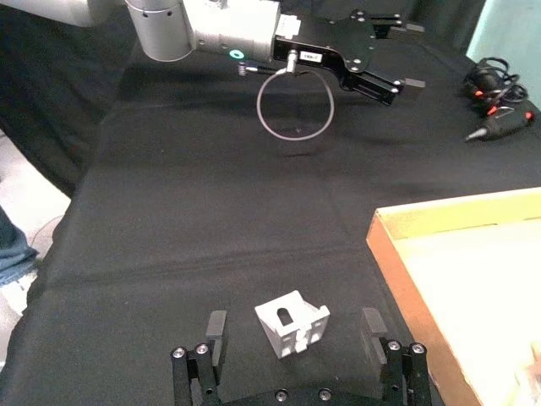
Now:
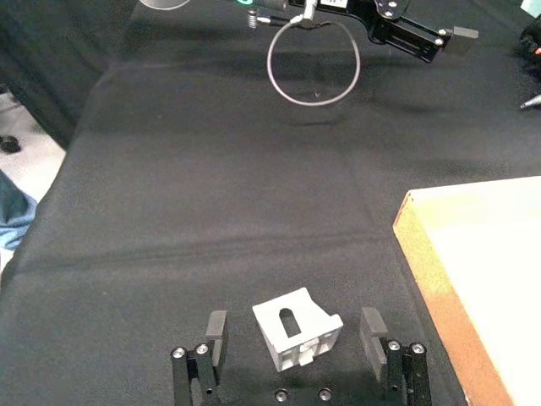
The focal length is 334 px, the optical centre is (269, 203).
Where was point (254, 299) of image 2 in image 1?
[254, 302]
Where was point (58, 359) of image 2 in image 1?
[91, 358]
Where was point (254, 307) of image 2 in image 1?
[255, 308]
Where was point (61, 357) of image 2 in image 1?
[93, 356]
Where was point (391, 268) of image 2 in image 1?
[366, 273]
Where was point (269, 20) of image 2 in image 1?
[256, 69]
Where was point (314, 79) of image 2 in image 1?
[295, 117]
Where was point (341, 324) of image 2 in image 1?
[328, 313]
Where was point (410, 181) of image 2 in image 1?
[378, 201]
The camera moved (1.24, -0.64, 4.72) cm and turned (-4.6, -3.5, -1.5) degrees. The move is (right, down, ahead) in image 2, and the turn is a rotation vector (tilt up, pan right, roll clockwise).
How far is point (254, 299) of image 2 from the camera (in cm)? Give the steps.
In image 1: (254, 302)
Lens distortion: small
Without the rotation = (254, 302) rotated by (4.6, 3.5, 1.5) degrees = (272, 273)
Disparity in y = 273 - 299 = -26 px
Pixels from centre = 273 - 203 = 70 px
Depth = (focal length × move down - pixels from centre × move ahead) / disparity = (334 × (-0.64) - 70 × 4.72) / (-26) = (-213.76 - 330.4) / (-26) = -544.16 / (-26) = 20.9 cm
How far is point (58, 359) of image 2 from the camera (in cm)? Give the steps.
In image 1: (91, 358)
Lens distortion: small
Without the rotation = (91, 358) rotated by (4.6, 3.5, 1.5) degrees = (118, 318)
Disparity in x = 118 - 58 = 60 px
Pixels from centre = 118 - 269 = -151 px
Depth = (focal length × move right - pixels from centre × move ahead) / disparity = (334 × 1.24 - (-151) × 4.72) / 60 = (414.16 - (-712.72)) / 60 = 1126.88 / 60 = 18.8 cm
